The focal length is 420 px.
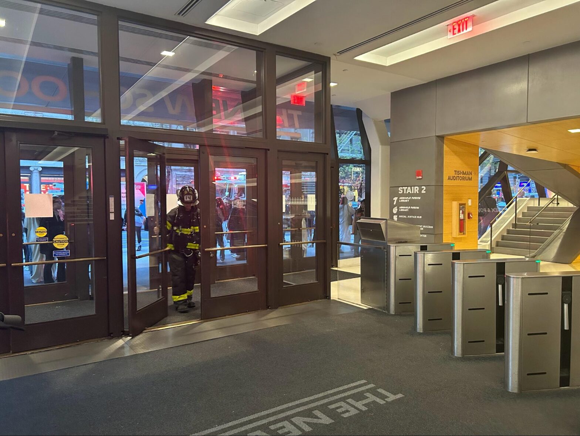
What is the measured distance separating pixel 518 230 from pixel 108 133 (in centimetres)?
1249

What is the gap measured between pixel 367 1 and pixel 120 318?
4405 mm

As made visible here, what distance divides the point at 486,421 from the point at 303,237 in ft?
12.4

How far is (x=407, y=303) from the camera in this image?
5.61 m

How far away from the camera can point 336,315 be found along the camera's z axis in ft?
18.0

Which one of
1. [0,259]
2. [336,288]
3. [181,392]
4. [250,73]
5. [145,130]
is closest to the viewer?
[181,392]

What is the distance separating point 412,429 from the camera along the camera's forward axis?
2721mm

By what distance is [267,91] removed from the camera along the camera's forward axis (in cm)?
572

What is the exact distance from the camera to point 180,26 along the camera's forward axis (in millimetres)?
5105

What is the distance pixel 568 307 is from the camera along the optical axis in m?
3.31

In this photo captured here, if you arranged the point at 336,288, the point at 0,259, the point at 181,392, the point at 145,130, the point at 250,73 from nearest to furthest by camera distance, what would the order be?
the point at 181,392
the point at 0,259
the point at 145,130
the point at 250,73
the point at 336,288

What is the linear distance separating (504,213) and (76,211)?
44.7 feet

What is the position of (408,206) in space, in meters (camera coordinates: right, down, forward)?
(2.23, -0.21, 7.92)

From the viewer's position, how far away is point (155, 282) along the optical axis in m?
5.25

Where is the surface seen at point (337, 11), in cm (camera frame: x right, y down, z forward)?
(53, -233, 475)

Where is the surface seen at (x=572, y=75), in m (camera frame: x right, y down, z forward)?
(3.73, -1.88, 5.55)

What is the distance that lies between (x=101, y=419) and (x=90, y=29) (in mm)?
3921

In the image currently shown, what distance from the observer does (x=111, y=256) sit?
4.63 meters

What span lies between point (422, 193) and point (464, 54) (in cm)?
248

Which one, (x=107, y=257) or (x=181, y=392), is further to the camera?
(x=107, y=257)

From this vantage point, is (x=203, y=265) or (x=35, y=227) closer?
(x=35, y=227)

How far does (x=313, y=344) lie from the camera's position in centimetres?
438

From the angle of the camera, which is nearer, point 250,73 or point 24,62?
point 24,62
